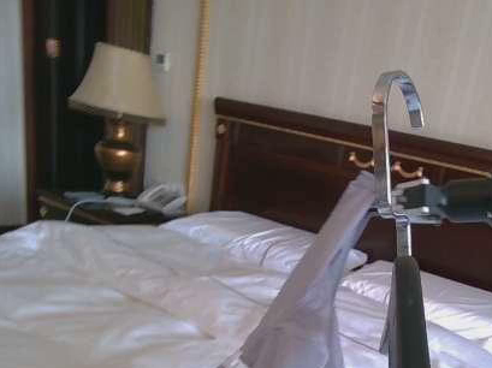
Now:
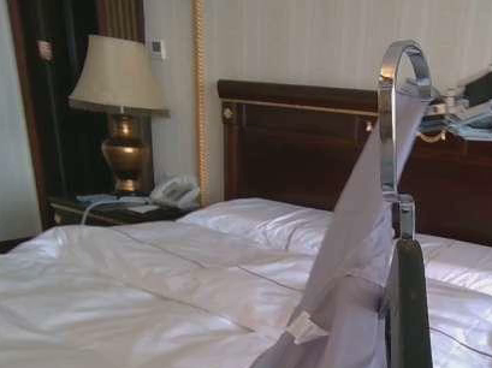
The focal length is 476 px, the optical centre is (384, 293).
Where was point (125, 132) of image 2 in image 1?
[120, 136]
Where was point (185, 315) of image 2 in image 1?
[152, 318]
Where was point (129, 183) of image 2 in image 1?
[118, 184]
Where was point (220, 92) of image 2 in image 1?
[217, 108]
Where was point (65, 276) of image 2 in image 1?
[42, 269]
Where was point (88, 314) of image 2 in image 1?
[59, 308]
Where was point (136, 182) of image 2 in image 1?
[125, 184]
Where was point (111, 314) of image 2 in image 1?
[81, 310]
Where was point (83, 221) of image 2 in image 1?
[67, 218]
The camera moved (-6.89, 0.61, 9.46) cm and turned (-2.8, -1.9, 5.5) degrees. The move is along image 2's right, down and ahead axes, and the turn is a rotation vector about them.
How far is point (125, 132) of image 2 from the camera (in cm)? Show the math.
In image 1: (120, 136)
Lens distortion: small
Corrected for the turn = (120, 136) rotated by (2.8, 1.9, -5.5) degrees = (121, 138)
Parallax in y = 138 - 132 = 6 px, too small to triangulate
Estimated depth: about 236.6 cm
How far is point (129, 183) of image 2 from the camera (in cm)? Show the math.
In image 1: (118, 184)
Lens distortion: small
Corrected for the turn = (118, 184) rotated by (2.8, 1.9, -5.5) degrees = (125, 187)
Parallax in x = 125 - 129 = -4 px, too small to triangulate
Estimated depth: about 244.8 cm
